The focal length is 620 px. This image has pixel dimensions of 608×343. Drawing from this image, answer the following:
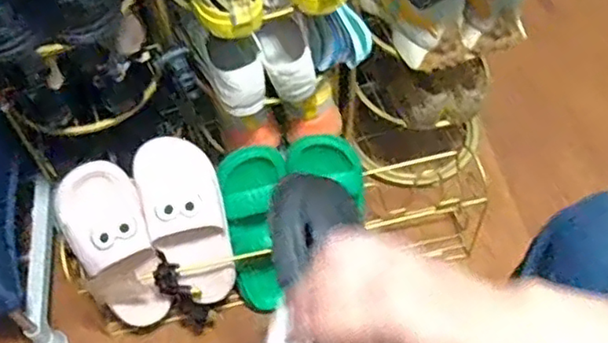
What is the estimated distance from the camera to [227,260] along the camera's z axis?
2.991 feet

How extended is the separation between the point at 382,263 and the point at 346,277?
26mm

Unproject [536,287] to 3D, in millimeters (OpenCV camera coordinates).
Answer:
(144, 72, 384)

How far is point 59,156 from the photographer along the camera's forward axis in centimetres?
97.3

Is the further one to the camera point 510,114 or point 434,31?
point 510,114

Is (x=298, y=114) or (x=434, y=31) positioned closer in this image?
(x=434, y=31)

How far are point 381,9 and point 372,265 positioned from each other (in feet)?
2.01

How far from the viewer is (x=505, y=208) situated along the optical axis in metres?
1.10

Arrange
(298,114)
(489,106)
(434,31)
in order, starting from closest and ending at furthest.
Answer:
(434,31)
(298,114)
(489,106)

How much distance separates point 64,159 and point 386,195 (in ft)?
1.77

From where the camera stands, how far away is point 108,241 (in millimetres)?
828

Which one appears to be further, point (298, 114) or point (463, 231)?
point (463, 231)

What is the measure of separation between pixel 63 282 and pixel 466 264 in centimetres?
66.2

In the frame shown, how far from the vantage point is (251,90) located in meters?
0.81

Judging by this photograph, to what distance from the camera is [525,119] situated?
3.901 ft

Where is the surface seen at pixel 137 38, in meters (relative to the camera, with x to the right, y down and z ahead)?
(-0.235, -0.187, 0.876)

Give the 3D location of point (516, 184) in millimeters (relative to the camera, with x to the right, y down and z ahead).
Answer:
(400, 24, 1169)

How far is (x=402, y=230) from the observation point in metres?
1.07

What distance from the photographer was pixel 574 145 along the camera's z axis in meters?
1.18

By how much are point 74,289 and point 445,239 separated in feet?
2.03

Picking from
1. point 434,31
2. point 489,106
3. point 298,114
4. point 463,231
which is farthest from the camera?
point 489,106

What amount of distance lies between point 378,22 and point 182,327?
1.831 feet

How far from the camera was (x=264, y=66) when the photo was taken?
31.66 inches
